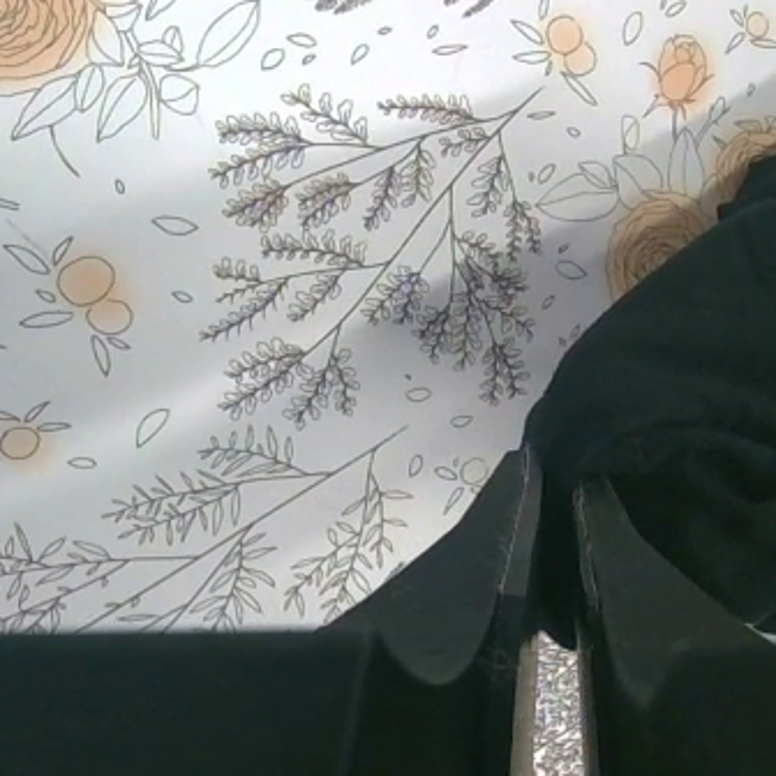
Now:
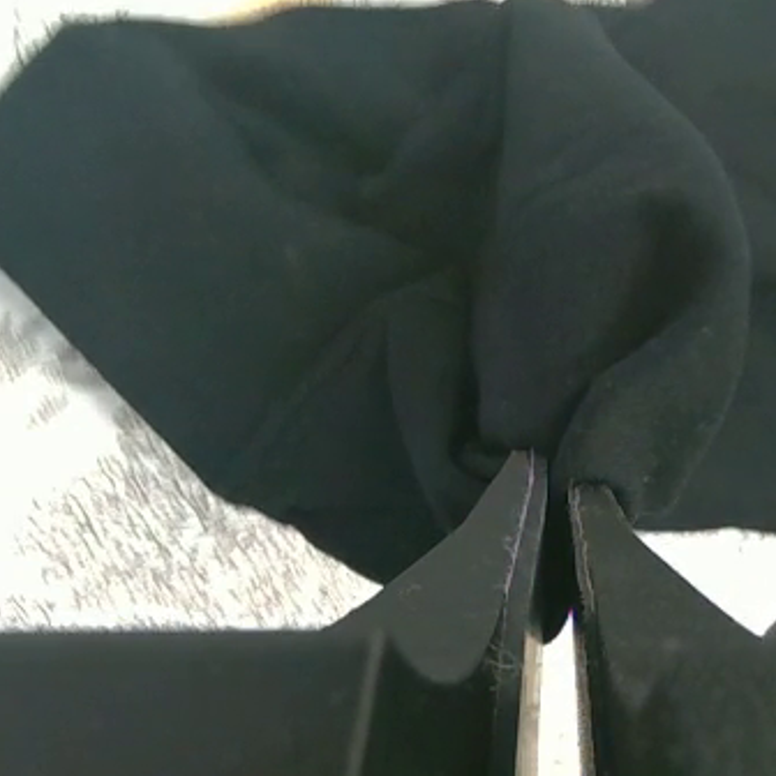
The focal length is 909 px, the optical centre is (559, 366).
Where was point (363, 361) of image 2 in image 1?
hidden
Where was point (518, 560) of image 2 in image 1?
on the gripper
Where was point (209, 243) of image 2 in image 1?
hidden
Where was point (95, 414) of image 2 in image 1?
hidden
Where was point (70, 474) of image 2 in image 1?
hidden
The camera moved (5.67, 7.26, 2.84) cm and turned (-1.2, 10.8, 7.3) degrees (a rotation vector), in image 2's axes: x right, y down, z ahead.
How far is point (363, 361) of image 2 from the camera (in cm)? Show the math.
Same point in image 1: hidden, so can't triangulate
Depth ≈ 26.4 cm
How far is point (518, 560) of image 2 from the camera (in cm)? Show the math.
Same point in image 1: it moves with the camera, so can't triangulate
Depth ≈ 10.0 cm
